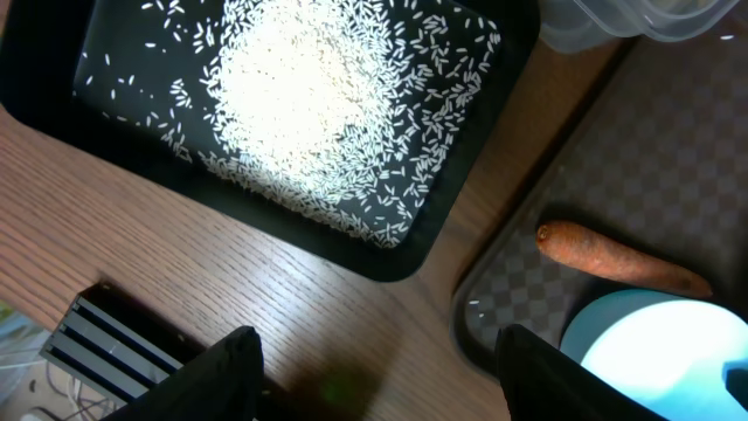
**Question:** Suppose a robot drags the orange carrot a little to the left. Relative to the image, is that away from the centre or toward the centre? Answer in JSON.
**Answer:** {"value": "toward the centre"}

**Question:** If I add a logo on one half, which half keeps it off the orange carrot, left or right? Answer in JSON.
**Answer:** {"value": "left"}

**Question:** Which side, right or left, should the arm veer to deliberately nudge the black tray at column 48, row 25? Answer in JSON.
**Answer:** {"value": "left"}

